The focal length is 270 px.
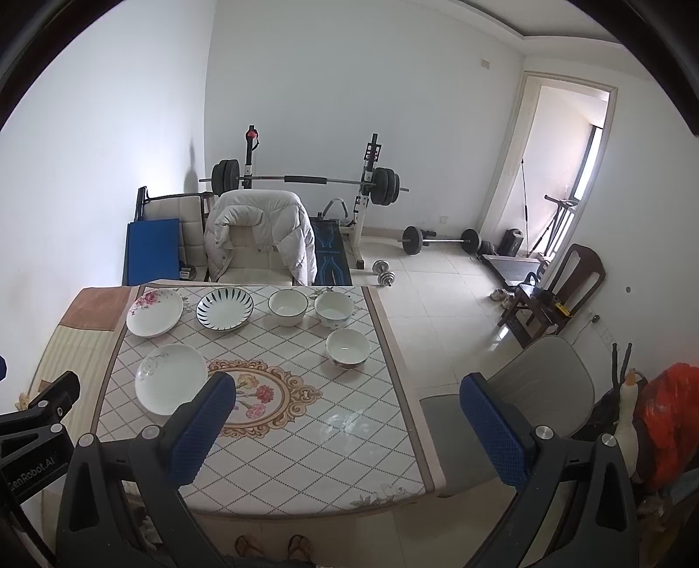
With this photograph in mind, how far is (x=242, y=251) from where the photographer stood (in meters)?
1.334

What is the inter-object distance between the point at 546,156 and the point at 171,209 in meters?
3.669

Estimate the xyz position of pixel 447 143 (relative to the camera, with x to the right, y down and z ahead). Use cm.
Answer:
(97.8, -150.6, 220.1)

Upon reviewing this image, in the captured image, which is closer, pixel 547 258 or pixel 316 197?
pixel 316 197

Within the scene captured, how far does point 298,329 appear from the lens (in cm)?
75.5

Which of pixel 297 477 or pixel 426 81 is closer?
pixel 297 477

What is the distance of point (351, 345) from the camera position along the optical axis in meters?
0.724

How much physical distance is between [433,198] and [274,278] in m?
2.010

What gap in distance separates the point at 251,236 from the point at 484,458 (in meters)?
1.434

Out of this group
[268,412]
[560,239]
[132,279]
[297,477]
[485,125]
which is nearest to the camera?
[297,477]

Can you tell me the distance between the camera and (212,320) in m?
0.722

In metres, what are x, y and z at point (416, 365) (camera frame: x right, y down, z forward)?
(0.429, 0.424, 1.609)

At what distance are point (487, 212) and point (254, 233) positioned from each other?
257.4cm

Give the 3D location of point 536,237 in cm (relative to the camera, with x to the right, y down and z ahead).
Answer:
(259.8, -81.1, 298.0)

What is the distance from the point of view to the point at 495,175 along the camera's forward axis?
245.1 centimetres

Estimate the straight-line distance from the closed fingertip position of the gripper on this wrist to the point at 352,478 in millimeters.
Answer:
475

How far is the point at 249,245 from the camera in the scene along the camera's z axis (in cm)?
132.7

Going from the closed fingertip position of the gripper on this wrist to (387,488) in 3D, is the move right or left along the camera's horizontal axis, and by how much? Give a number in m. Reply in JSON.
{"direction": "right", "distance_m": 0.082}

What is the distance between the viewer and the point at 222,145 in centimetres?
193.3

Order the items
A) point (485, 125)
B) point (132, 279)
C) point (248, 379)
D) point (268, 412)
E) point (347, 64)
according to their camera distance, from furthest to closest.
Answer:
point (485, 125) > point (347, 64) > point (132, 279) > point (248, 379) > point (268, 412)

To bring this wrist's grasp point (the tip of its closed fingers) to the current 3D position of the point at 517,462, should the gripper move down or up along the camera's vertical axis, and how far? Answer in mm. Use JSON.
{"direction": "down", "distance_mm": 19}

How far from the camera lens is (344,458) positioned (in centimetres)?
49.7

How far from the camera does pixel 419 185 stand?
2.488m

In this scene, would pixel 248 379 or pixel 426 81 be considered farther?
pixel 426 81

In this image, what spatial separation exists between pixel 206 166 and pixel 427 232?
236.3 centimetres

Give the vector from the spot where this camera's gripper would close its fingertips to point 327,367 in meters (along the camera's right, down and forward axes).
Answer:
(-0.054, 0.144, 0.543)

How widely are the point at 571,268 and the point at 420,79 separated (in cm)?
205.9
